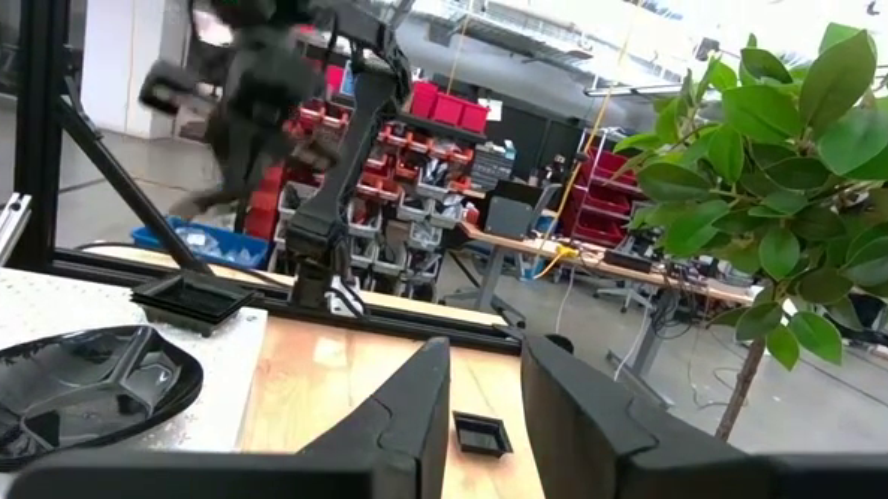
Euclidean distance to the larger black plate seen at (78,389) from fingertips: 19.7 centimetres
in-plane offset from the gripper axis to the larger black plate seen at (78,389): left by 16.7 centimetres and down by 6.6 centimetres
